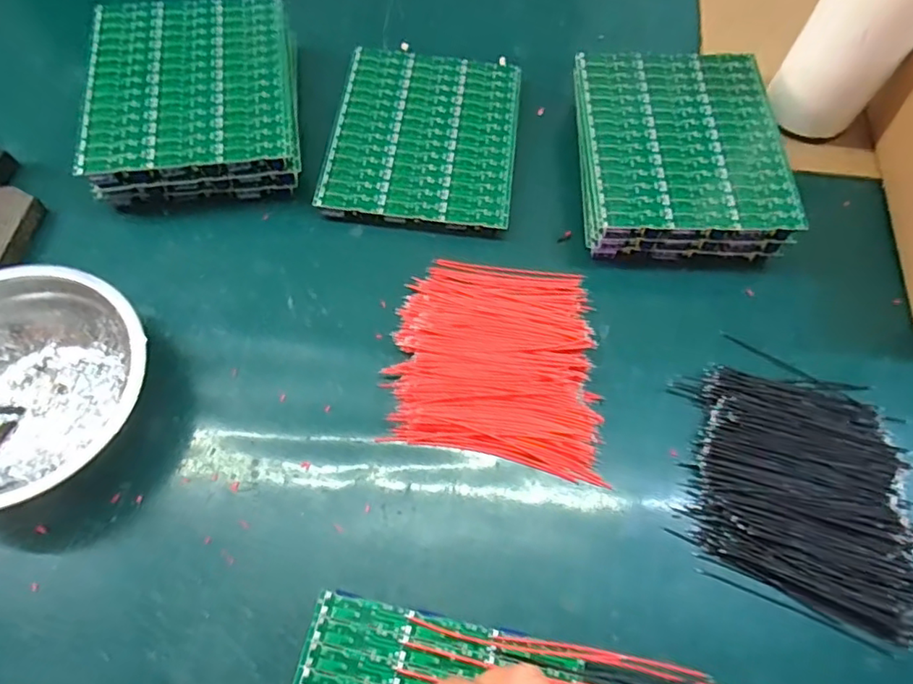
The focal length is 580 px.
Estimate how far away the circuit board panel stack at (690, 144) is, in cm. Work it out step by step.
Edges: (580, 177), (795, 178)
Physical span ≈ 14.6 cm
Span in the image = √((795 - 580)² + (178 - 177)²) = 215 px
Distance from the camera = focal length · physical span / span in the image = 580 · 14.6 / 215 = 39.4 cm
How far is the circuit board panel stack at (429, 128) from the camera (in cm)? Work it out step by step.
Edges: (330, 137), (515, 156)
Physical span ≈ 13.2 cm
Span in the image = √((515 - 330)² + (156 - 137)²) = 186 px
Distance from the camera = focal length · physical span / span in the image = 580 · 13.2 / 186 = 41.2 cm
